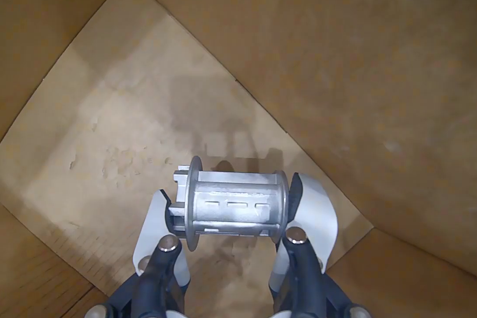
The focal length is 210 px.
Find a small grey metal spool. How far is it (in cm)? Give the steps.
Pixel: (214, 203)
Opposite edges: (175, 200), (286, 217)
Span in the image = sqrt((286 - 175)**2 + (217 - 200)**2) = 112 px
True span ~ 5.6 cm
Distance = focal length * true span / span in the image = 210 * 5.6 / 112 = 10.5 cm
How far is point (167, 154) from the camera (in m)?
0.17
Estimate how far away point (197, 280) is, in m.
0.19
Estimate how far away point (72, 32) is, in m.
0.15
